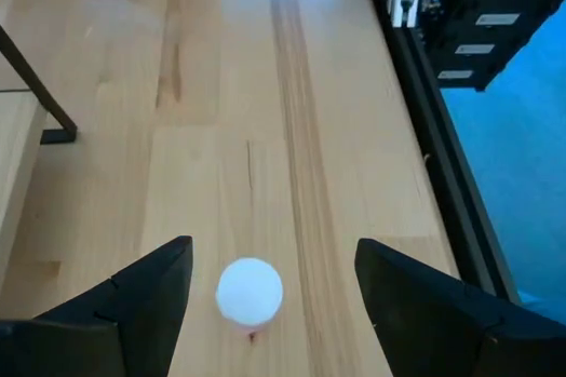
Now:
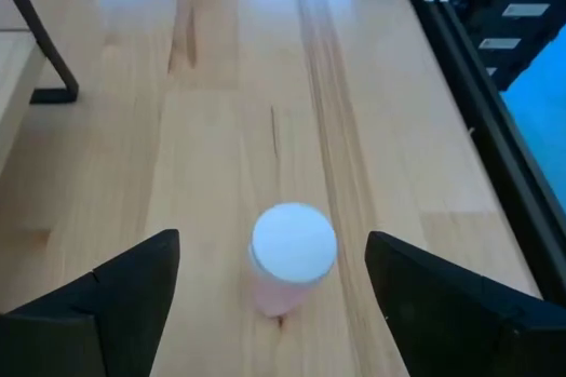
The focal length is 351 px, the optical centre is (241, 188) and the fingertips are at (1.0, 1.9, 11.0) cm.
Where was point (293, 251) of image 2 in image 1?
[249, 299]
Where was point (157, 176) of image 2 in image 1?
[148, 211]
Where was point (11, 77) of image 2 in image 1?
[20, 134]
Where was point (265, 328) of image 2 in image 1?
[239, 341]
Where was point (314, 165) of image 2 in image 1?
[284, 198]
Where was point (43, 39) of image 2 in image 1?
[45, 96]
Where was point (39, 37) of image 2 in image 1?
[40, 95]
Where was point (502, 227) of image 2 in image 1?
[444, 250]
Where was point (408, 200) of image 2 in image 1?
[364, 227]
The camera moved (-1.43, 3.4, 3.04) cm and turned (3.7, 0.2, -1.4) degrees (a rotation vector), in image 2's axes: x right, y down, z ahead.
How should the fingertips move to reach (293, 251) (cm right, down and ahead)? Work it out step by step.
Match in image 1: (249, 299)
Lens distortion: small
Corrected for the turn = (249, 299) rotated by (-3.7, -0.2, 1.4) degrees = (245, 325)
Disparity in y = 325 - 251 = 74 px
Pixels from centre = 325 - 188 = 137 px
Depth = (focal length * move down - pixels from centre * move ahead) / disparity = (351 * 3.4 - 137 * 3.04) / 74 = (1193.4 - 416.48) / 74 = 776.92 / 74 = 10.5 cm
Right of the camera = (x - centre x) * depth / focal length = (293 - 241) * 10.5 / 351 = 1.6 cm
Down from the camera = (y - centre y) * depth / focal length = (251 - 188) * 10.5 / 351 = 1.9 cm
From the fingertips = (right, down, depth) - fingertips = (1.6, 1.9, 10.5) - (1.0, 1.9, 11.0) = (0.6, 0.0, -0.5) cm
Between the fingers? yes
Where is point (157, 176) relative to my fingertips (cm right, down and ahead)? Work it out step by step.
Match in image 1: (148, 211)
Lens distortion: small
Corrected for the turn = (148, 211) rotated by (-3.7, -0.2, 1.4) degrees = (145, 232)
Disparity in y = 232 - 176 = 56 px
Pixels from centre = 232 - 188 = 44 px
Depth = (focal length * move down - pixels from centre * move ahead) / disparity = (351 * 3.4 - 44 * 3.04) / 56 = (1193.4 - 133.76) / 56 = 1059.64 / 56 = 18.9 cm
Right of the camera = (x - centre x) * depth / focal length = (157 - 241) * 18.9 / 351 = -4.5 cm
Down from the camera = (y - centre y) * depth / focal length = (176 - 188) * 18.9 / 351 = -0.6 cm
From the fingertips = (right, down, depth) - fingertips = (-4.5, -0.6, 18.9) - (1.0, 1.9, 11.0) = (-5.5, -2.5, 7.9) cm
Between the fingers? no
